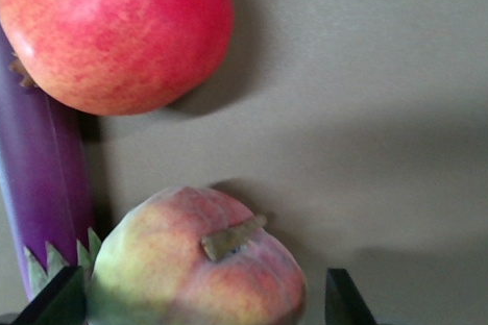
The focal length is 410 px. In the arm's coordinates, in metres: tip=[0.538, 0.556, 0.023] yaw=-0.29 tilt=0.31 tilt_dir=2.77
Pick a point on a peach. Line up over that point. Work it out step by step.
Peach: pixel (198, 278)
Where the gripper would land: (210, 276)
Offset right in the image ~ 0.007 m (measured in the arm's xy plane; from this camera angle, the point appears left of the landing spot)
Offset up in the image ~ 0.014 m
Image right, in the arm's axes = (cos(yaw), sin(yaw)) = (cos(-0.29), sin(-0.29)) = (0.958, -0.286)
Image up, in the arm's axes = (-sin(yaw), cos(yaw)) = (0.286, 0.958)
Move = offset right * image right + offset up * image up = 0.007 * (0.958, -0.286) + 0.014 * (0.286, 0.958) = (0.011, 0.011) m
New position = tip + move = (0.538, 0.556) + (0.011, 0.011) = (0.549, 0.567) m
Distance to move = sqrt(0.011**2 + 0.011**2) = 0.016 m
Lined up before the move (within 0.02 m)? 0.016 < 0.02, so yes
